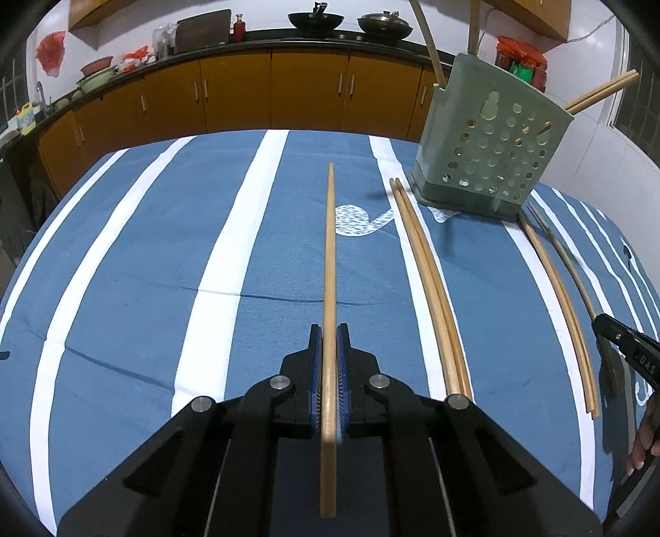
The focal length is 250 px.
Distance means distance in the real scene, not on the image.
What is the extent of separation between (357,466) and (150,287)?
6.24 inches

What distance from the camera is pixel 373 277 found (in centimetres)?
16.0

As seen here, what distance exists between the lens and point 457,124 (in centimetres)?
15.6

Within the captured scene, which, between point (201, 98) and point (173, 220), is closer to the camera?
point (173, 220)

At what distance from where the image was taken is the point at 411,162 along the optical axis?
270 millimetres

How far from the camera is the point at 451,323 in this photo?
0.14 metres

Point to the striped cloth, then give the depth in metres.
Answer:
(144, 268), 0.145 metres

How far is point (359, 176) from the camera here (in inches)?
9.32

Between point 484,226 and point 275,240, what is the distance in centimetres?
19.4

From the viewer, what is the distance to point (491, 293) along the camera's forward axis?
160 mm

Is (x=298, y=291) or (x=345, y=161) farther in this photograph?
(x=345, y=161)

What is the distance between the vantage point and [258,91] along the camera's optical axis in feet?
3.39

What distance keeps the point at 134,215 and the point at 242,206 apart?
10.8 cm

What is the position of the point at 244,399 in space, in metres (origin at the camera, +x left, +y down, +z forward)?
(0.026, 0.041, 0.068)

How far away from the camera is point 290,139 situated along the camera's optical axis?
27.6cm

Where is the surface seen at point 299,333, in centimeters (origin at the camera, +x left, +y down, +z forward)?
(1.6, 3.4, 13.1)

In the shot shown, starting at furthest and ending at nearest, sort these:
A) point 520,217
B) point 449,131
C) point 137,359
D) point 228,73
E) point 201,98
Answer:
point 201,98, point 228,73, point 520,217, point 449,131, point 137,359

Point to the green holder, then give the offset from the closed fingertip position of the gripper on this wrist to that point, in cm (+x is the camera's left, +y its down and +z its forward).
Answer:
(490,152), offset (-13.7, -13.4, 3.8)

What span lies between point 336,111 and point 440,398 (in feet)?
4.47
